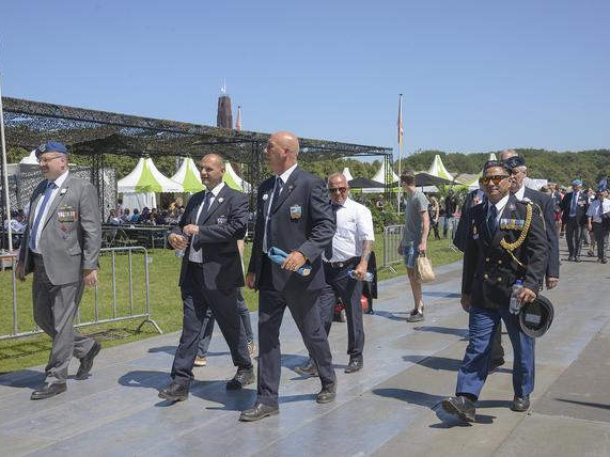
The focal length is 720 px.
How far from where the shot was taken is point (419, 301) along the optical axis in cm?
917

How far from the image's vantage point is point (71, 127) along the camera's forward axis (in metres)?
18.7

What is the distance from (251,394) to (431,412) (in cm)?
142

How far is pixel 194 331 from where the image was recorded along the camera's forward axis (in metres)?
5.43

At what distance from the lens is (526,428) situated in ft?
15.2

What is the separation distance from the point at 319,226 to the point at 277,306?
0.63 meters

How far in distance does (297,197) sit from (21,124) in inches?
586

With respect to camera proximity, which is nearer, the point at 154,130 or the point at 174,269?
the point at 174,269

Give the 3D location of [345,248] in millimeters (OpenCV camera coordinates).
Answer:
(362, 176, 6423)

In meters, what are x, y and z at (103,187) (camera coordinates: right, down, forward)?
(-7.14, -1.45, 25.54)

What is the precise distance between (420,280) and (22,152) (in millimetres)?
38486

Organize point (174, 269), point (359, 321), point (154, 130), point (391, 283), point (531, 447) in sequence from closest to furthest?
point (531, 447) → point (359, 321) → point (391, 283) → point (174, 269) → point (154, 130)

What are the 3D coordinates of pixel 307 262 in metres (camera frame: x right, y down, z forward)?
(0.01, 0.22, 4.76)

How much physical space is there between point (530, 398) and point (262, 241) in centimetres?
232

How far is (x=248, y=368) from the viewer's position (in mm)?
5872

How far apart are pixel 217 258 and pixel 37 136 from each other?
16459mm

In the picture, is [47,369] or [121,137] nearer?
[47,369]

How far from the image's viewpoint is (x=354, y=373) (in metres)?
6.28

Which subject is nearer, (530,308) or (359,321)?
(530,308)

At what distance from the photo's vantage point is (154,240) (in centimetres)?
2295

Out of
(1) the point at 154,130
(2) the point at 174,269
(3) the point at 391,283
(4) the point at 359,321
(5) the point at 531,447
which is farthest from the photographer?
(1) the point at 154,130

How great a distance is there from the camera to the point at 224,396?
557cm

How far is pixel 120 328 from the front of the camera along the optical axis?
8.73 m
